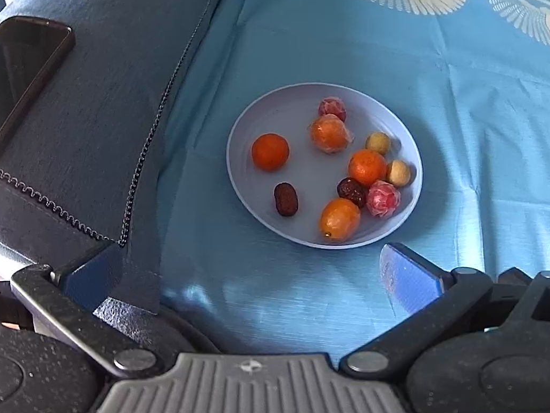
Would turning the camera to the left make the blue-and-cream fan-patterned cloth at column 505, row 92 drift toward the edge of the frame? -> Yes.
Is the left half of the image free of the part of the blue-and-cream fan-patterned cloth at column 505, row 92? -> Yes.
